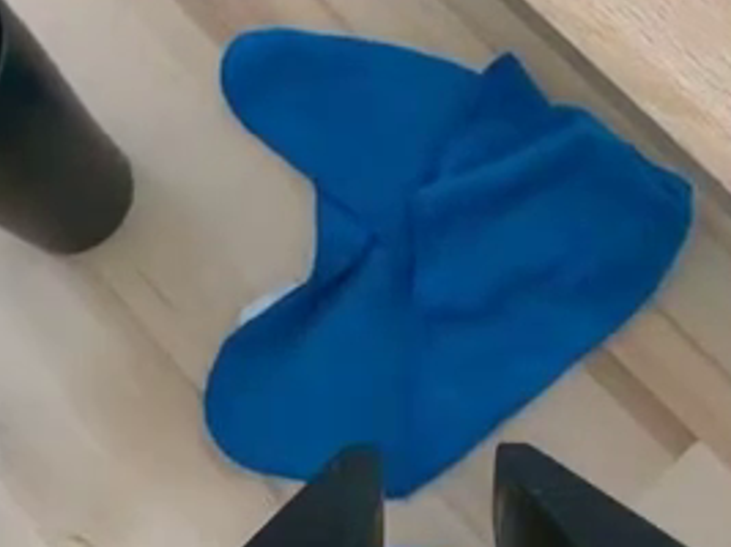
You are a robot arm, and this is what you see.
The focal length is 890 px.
[INFO] the spot at pixel (135, 315) depth from viewpoint: 39.5 cm
[INFO] the spot at pixel (713, 356) depth from viewpoint: 35.9 cm
[INFO] the spot at pixel (713, 209) depth from viewpoint: 37.4 cm
[INFO] the spot at pixel (483, 471) depth from viewpoint: 35.9 cm
[INFO] the spot at pixel (546, 534) depth from viewpoint: 8.7 cm
[INFO] the spot at pixel (694, 362) depth from viewpoint: 36.0 cm
